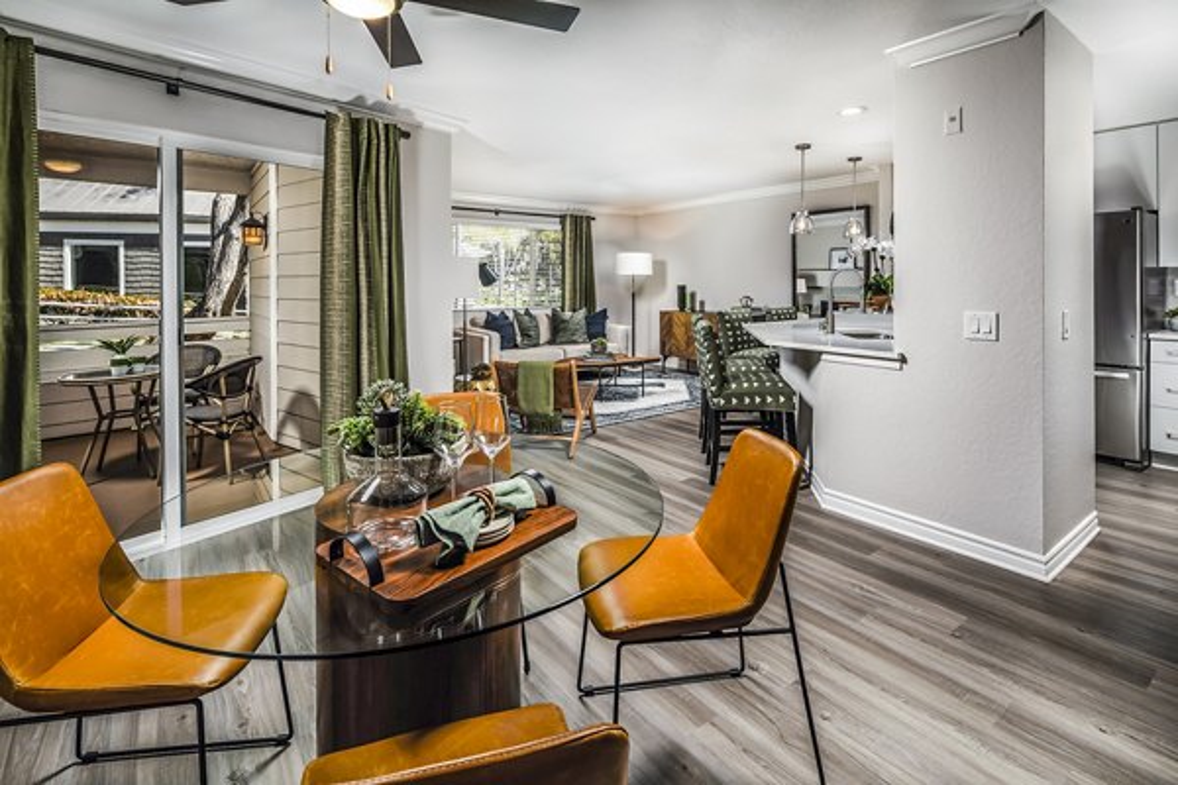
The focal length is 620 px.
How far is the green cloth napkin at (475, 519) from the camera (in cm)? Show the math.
Edge pixels: (423, 546), (523, 474)
Actual span ≈ 25.9 cm
Span in the image = √((523 − 423)² + (546 − 474)²) = 123 px
Distance from the camera = focal length × actual span / span in the image = 620 × 25.9 / 123 = 130.6 cm
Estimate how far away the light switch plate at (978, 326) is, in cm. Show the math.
Edge pixels: (962, 326), (999, 326)
Actual span ≈ 16.2 cm
Span in the image = 999 − 962 = 37 px
Distance from the camera = focal length × actual span / span in the image = 620 × 16.2 / 37 = 271.5 cm
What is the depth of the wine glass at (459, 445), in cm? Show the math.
Edge pixels: (452, 393), (452, 498)
Actual span ≈ 27.8 cm
Span in the image = 498 − 393 = 105 px
Distance from the camera = focal length × actual span / span in the image = 620 × 27.8 / 105 = 164.2 cm
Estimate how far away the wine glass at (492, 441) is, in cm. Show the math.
Edge pixels: (489, 392), (494, 479)
Actual span ≈ 34.9 cm
Span in the image = √((494 − 489)² + (479 − 392)²) = 87 px
Distance from the camera = focal length × actual span / span in the image = 620 × 34.9 / 87 = 248.7 cm
